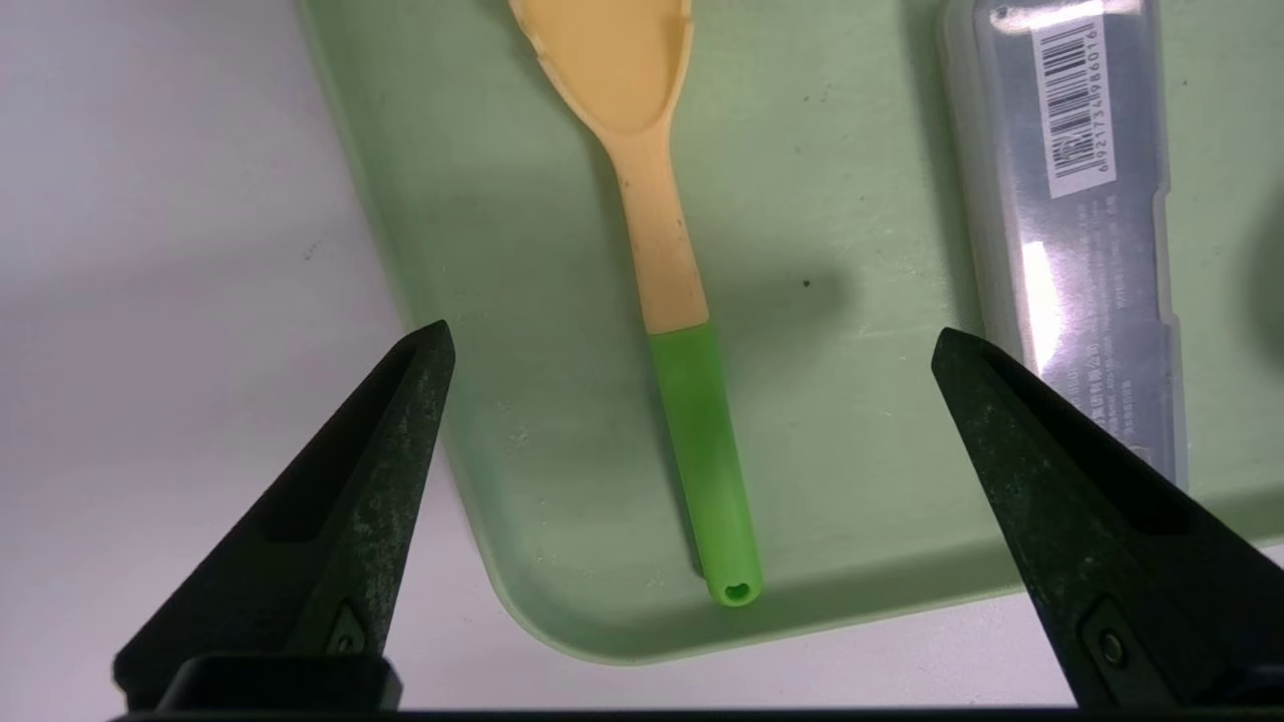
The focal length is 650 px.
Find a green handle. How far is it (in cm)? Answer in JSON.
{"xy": [684, 349], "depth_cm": 14.0}
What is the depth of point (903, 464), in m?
0.163
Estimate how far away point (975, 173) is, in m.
0.133
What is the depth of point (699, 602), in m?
0.175
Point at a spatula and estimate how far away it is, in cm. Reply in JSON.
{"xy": [613, 43], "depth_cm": 12.4}
